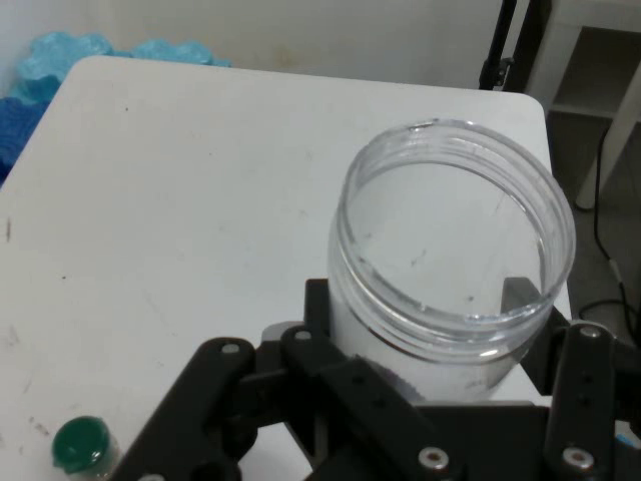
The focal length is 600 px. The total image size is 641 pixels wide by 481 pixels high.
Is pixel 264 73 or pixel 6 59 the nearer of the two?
pixel 264 73

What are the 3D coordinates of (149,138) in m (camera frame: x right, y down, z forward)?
(-0.198, -0.116, 0.703)

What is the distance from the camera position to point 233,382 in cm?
13.2

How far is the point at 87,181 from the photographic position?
663 mm

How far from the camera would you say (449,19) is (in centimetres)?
110.7

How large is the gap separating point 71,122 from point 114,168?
0.320 feet

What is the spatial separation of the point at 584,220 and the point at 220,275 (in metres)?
0.981

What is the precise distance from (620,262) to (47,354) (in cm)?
110.7

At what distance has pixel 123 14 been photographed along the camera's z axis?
3.836ft

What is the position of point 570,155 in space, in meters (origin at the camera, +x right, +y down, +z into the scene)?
(0.581, -0.196, 1.425)

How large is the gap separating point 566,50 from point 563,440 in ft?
3.717

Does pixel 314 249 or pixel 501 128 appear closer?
pixel 314 249

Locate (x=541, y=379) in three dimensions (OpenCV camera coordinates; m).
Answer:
(0.059, 0.037, 0.164)

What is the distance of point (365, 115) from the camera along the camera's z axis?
725 millimetres

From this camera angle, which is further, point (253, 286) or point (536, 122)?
point (536, 122)

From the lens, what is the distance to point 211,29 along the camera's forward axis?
117.3cm

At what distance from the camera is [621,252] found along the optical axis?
1262 millimetres

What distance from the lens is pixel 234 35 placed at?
1.178 meters

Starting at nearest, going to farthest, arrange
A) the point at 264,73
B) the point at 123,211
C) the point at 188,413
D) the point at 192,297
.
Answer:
the point at 188,413 → the point at 192,297 → the point at 123,211 → the point at 264,73

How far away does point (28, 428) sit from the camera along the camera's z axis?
1.649 feet

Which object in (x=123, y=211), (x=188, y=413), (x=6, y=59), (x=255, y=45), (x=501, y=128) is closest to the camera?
(x=188, y=413)

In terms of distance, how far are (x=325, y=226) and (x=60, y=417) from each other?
297 millimetres

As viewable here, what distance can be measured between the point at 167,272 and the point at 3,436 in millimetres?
194
